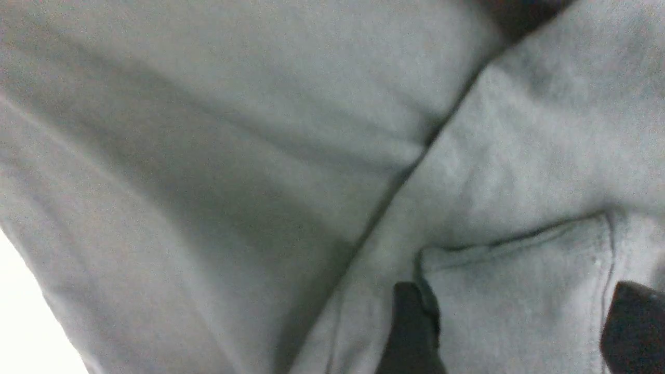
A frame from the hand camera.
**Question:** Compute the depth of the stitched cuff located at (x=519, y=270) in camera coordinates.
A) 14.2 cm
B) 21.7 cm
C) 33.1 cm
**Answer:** A

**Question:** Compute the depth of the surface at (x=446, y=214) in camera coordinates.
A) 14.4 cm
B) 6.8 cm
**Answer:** A

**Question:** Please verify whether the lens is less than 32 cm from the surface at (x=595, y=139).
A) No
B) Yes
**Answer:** B

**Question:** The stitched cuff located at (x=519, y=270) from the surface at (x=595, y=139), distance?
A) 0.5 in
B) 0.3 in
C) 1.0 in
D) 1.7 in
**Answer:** D

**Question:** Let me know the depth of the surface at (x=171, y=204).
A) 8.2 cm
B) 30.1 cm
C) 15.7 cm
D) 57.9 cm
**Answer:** C

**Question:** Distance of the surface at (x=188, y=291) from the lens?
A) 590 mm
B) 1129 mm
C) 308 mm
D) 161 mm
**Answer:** D

